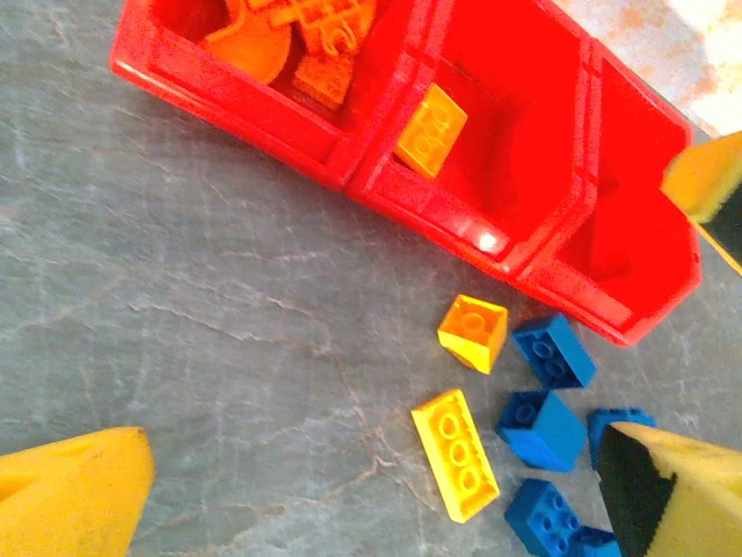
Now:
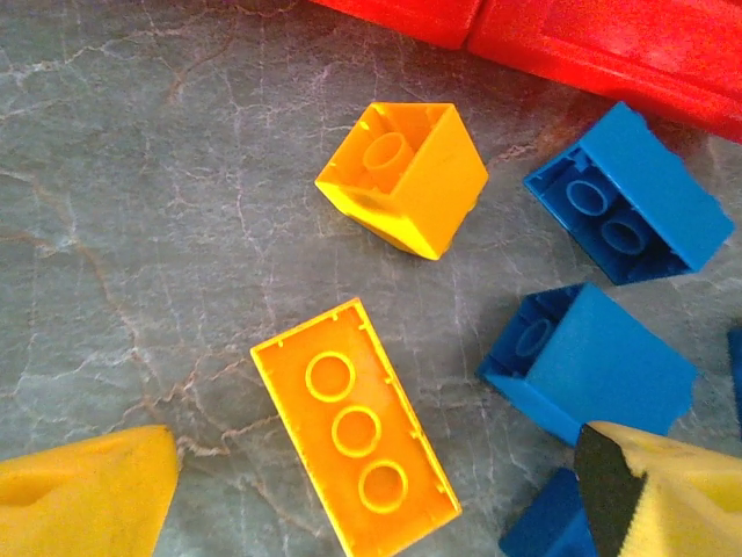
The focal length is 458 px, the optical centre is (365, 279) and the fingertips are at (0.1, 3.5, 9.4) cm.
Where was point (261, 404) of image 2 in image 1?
[409, 440]
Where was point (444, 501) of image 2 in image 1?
[492, 489]
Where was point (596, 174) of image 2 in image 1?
[549, 340]
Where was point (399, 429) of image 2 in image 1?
[474, 454]
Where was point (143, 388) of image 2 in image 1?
[359, 429]
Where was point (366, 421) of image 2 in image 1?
[462, 449]
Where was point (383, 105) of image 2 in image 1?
[465, 296]
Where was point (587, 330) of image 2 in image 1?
[551, 410]
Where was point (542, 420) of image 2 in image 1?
[525, 452]
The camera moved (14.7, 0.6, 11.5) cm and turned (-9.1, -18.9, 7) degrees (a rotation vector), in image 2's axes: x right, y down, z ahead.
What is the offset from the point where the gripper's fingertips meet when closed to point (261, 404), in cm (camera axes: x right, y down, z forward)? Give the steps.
Same point in image 1: (409, 440)
Lens distortion: small
Corrected for the turn = (409, 440) rotated by (9.1, 18.9, -7) degrees = (584, 357)
Shift in x = 584 - 261 = 323 px
Pixels from centre = 584 - 365 = 219 px
Depth = (focal length * move right - pixels from centre * move ahead) / shift = (458 * 14.7 - 219 * 11.5) / 323 = (6732.6 - 2518.5) / 323 = 4214.1 / 323 = 13.0 cm
Right of the camera = (x - centre x) * depth / focal length = (261 - 365) * 13.0 / 458 = -3.0 cm
Down from the camera = (y - centre y) * depth / focal length = (404 - 279) * 13.0 / 458 = 3.5 cm
From the fingertips = (right, down, depth) - fingertips = (-3.0, 3.5, 13.0) - (0.1, 3.5, 9.4) = (-3.1, 0.0, 3.6) cm
Would closing now pinch that exact spot? no
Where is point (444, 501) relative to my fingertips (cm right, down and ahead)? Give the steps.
Same point in image 1: (492, 489)
Lens distortion: small
Corrected for the turn = (492, 489) rotated by (9.1, 18.9, -7) degrees = (689, 405)
Shift in x = 689 - 444 = 245 px
Pixels from centre = 689 - 365 = 324 px
Depth = (focal length * move right - pixels from centre * move ahead) / shift = (458 * 14.7 - 324 * 11.5) / 245 = (6732.6 - 3726) / 245 = 3006.6 / 245 = 12.3 cm
Right of the camera = (x - centre x) * depth / focal length = (444 - 365) * 12.3 / 458 = 2.1 cm
Down from the camera = (y - centre y) * depth / focal length = (501 - 279) * 12.3 / 458 = 6.0 cm
From the fingertips = (right, down, depth) - fingertips = (2.1, 6.0, 12.3) - (0.1, 3.5, 9.4) = (2.0, 2.5, 2.9) cm
Would closing now pinch that exact spot? no
